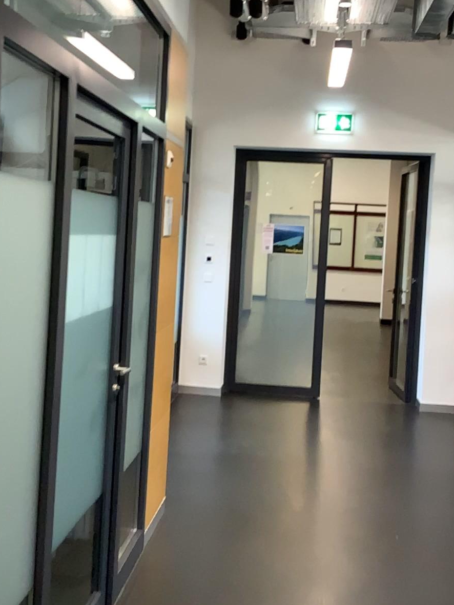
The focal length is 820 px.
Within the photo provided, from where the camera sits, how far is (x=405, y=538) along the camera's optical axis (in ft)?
14.6

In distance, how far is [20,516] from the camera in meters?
2.36

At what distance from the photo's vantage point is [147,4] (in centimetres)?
348

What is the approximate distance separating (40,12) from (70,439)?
224 centimetres

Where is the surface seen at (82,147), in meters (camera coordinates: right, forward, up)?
(-0.71, 3.99, 0.76)

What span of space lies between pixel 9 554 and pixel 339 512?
2814 mm

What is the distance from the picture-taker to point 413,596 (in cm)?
380

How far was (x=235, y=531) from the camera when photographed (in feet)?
14.6

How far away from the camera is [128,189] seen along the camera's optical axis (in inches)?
154

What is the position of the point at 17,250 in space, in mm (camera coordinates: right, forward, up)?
(-573, 2242, 142)

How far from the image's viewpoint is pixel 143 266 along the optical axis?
3990mm

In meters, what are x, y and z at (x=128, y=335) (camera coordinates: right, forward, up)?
(-0.48, 4.02, -0.16)

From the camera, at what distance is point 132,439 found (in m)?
4.08

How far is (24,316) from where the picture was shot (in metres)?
2.35
